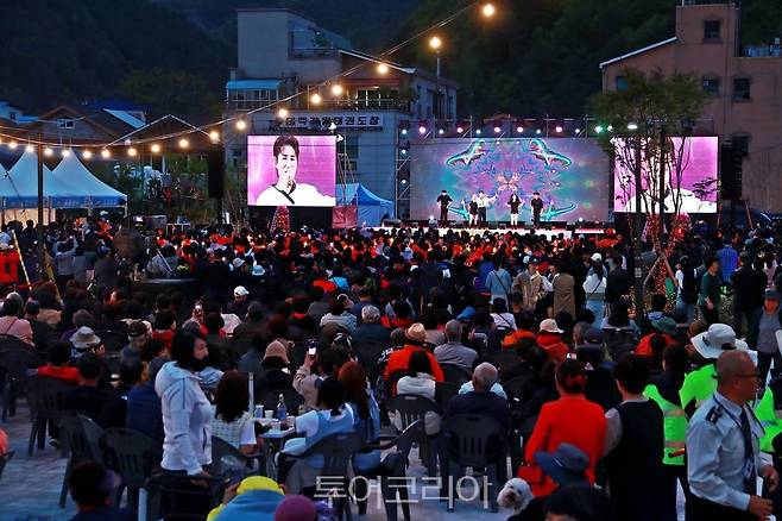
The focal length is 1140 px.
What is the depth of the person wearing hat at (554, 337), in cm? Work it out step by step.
Endpoints: (544, 319), (560, 361)
Actual span ~ 37.0 cm
Apparent span = sqrt((560 - 544)**2 + (361 - 319)**2) = 45 px
Distance from the camera = focal length * actual span / apparent span = 1140 * 37.0 / 45 = 937.3 cm
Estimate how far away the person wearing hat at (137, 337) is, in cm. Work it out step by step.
Endpoints: (141, 319), (131, 358)
Actual span ~ 32.8 cm
Apparent span = sqrt((141 - 131)**2 + (358 - 319)**2) = 40 px
Distance from the camera = focal length * actual span / apparent span = 1140 * 32.8 / 40 = 934.8 cm
